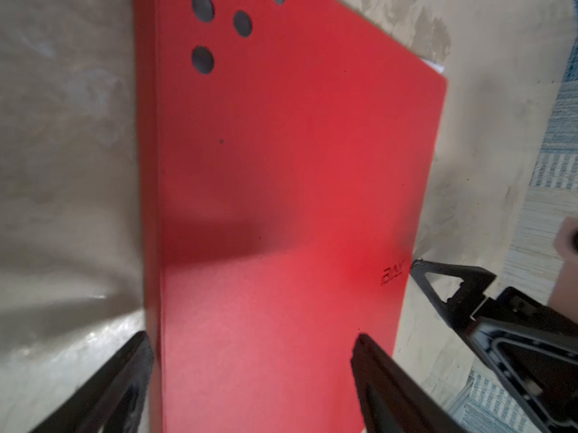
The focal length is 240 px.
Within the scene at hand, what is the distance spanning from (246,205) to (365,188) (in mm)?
94

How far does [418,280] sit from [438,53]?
19.7cm

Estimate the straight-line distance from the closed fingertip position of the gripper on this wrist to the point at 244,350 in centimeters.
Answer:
3.9

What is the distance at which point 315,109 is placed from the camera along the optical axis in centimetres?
12.7

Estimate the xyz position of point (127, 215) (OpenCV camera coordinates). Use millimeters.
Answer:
(-64, 0, 89)

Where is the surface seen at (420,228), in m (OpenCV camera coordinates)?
(0.130, 0.011, 0.262)

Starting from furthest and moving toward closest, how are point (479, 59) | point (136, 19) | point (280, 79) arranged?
point (479, 59) → point (280, 79) → point (136, 19)

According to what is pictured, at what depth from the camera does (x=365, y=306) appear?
8.21 inches

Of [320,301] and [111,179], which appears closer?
[111,179]

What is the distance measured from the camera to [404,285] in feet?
0.835

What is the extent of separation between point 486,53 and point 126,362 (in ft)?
1.227

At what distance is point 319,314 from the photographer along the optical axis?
0.166m

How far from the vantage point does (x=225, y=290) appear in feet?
0.366

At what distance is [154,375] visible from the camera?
0.103 metres

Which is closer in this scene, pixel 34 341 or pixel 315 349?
pixel 34 341

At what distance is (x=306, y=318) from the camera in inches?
6.21

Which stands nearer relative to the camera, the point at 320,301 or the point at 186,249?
the point at 186,249

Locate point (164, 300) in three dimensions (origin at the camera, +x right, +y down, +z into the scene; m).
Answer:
(-0.050, 0.032, 0.092)

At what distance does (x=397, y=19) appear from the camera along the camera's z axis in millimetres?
168

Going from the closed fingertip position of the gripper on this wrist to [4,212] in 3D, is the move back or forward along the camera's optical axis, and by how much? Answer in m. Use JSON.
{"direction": "back", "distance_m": 0.029}

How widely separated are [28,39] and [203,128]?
0.181ft

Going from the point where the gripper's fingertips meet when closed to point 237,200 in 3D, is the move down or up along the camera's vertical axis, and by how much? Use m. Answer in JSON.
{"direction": "up", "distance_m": 0.055}

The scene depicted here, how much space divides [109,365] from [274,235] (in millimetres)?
81

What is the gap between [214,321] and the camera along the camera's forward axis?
111 mm

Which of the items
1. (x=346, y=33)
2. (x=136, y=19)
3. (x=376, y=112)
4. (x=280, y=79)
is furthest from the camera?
(x=376, y=112)

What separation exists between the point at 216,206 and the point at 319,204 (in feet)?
0.213

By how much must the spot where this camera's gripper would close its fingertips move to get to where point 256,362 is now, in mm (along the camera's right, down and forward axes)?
(-6, 28, 41)
